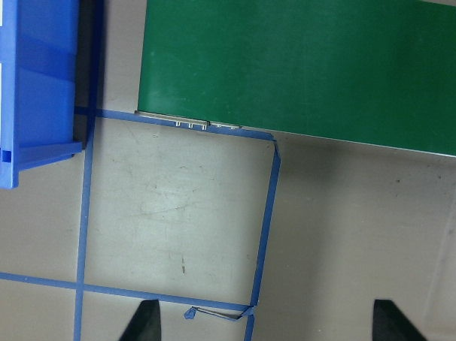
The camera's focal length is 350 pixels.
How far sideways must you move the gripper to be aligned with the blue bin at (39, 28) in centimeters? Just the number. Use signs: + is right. -21.2
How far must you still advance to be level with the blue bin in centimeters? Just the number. 19.9
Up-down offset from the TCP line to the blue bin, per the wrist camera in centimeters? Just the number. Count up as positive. 18.6
